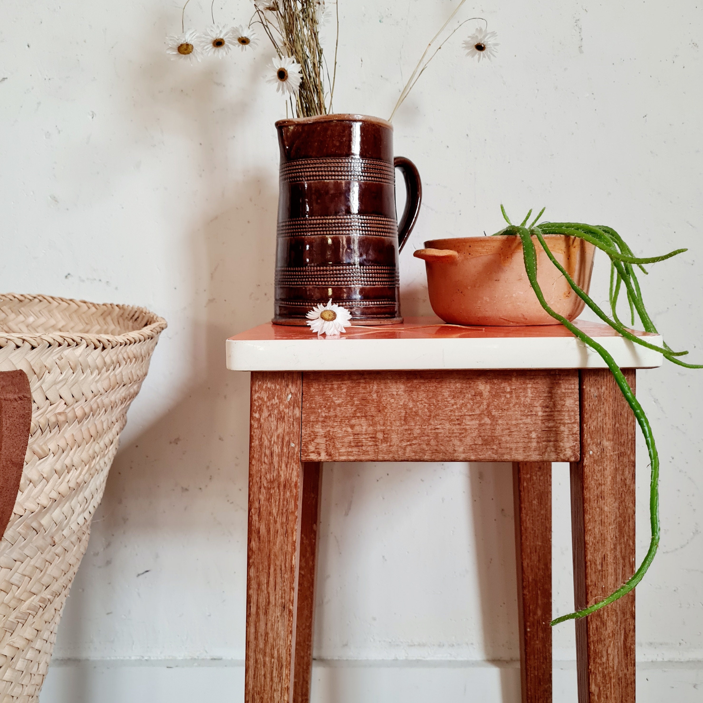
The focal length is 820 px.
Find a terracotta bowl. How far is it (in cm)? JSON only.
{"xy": [503, 279], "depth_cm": 62.5}
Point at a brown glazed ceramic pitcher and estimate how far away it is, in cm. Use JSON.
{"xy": [341, 219], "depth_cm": 66.4}
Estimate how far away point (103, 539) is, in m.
0.879
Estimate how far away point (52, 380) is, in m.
0.561
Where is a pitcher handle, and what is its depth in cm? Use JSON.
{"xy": [410, 199], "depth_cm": 74.7}
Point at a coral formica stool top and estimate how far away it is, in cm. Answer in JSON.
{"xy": [431, 349], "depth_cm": 55.5}
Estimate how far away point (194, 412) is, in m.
0.872
